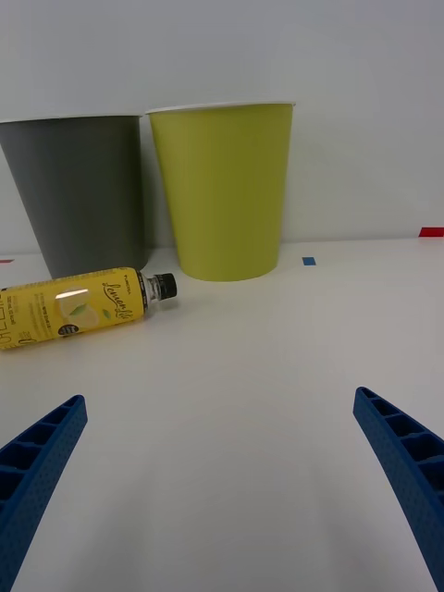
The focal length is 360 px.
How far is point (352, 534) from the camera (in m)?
0.200
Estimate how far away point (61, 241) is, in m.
0.517
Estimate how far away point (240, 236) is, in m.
0.503
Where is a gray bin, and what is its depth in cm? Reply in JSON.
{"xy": [78, 195], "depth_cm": 48.3}
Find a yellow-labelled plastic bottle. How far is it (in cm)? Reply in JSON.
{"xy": [78, 305], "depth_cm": 38.5}
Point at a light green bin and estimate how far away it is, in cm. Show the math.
Pixel: (223, 195)
Opposite edges: (220, 106), (228, 281)
Size in the image = sqrt((228 - 220)^2 + (281 - 106)^2) = 175 px
Real size: about 23.1 cm
Depth = focal length * real size / size in the image = 360 * 23.1 / 175 = 47.5 cm
